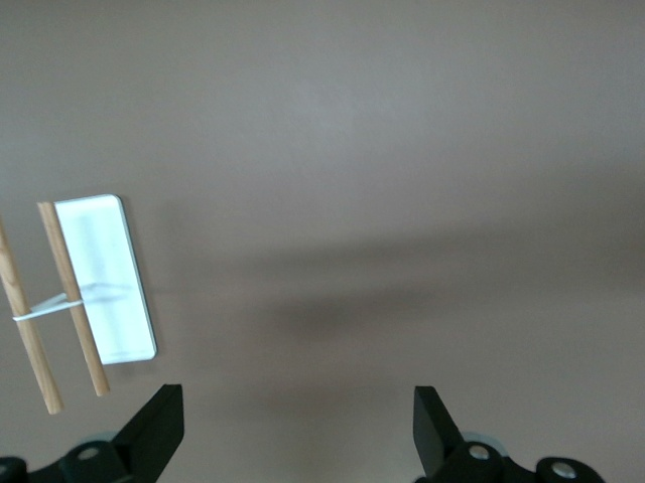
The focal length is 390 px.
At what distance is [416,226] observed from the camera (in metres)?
0.52

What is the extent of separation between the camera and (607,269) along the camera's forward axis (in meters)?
0.52

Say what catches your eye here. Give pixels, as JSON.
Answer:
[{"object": "rack", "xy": [86, 293]}]

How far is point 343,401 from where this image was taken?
575 millimetres

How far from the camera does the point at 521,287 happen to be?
0.53m

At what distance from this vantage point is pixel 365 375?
565 mm

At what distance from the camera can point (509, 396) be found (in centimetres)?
56.3

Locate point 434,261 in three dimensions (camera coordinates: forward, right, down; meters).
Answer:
(0.528, 0.148, 0.021)

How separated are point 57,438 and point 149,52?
59.3 cm

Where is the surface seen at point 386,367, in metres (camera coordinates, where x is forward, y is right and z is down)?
(0.561, 0.088, 0.176)

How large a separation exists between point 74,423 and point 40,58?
1.729 feet

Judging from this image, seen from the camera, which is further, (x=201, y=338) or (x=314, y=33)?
(x=201, y=338)

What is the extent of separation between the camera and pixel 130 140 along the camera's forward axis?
1.682ft

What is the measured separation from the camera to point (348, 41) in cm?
47.9

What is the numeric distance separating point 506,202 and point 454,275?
0.383ft

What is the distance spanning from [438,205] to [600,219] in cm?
21.3

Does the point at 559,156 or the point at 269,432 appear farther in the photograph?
the point at 269,432

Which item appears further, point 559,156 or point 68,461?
point 559,156
